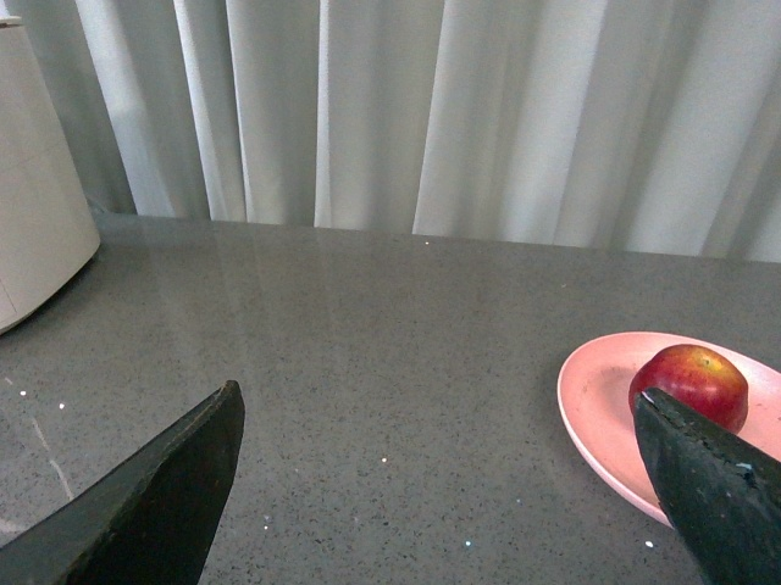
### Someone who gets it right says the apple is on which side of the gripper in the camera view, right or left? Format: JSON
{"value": "right"}

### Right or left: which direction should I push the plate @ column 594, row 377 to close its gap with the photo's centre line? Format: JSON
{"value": "left"}

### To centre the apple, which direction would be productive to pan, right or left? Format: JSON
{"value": "right"}

